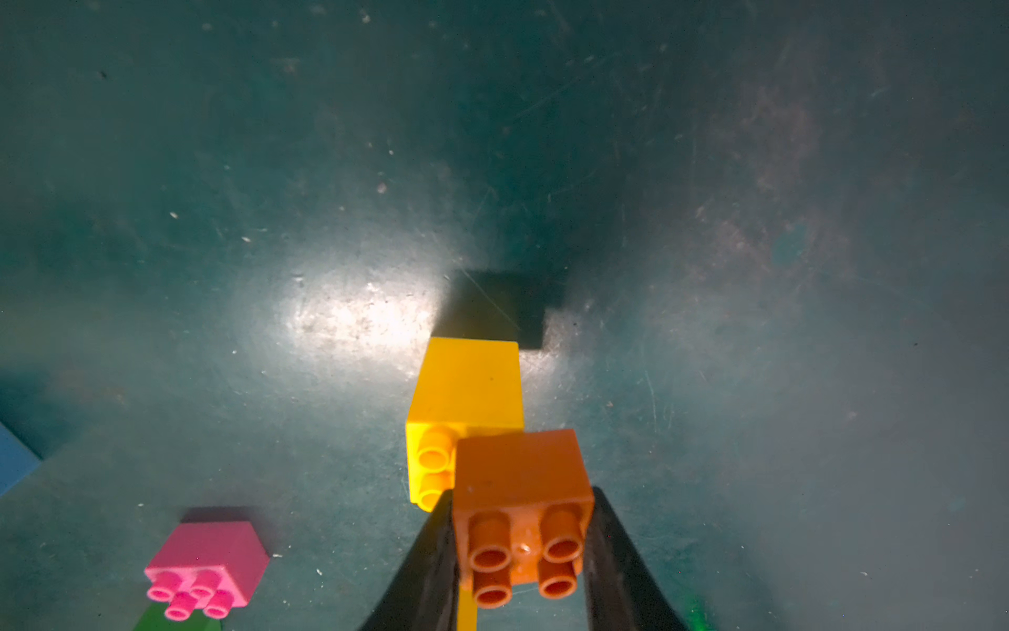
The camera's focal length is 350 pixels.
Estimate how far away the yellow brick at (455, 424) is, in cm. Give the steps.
True size ≈ 3.1 cm
Edges: (405, 424), (523, 424)
Apparent size = 523 - 405 = 118 px
Depth = focal length × true size / apparent size = 350 × 3.1 / 118 = 9.2 cm
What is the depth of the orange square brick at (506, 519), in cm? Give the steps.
True size ≈ 2.9 cm
Edges: (453, 525), (592, 512)
Apparent size = √((592 - 453)² + (525 - 512)²) = 140 px
Depth = focal length × true size / apparent size = 350 × 2.9 / 140 = 7.2 cm
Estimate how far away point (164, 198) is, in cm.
10.3
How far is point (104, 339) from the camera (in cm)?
12.2
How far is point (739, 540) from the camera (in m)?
0.20
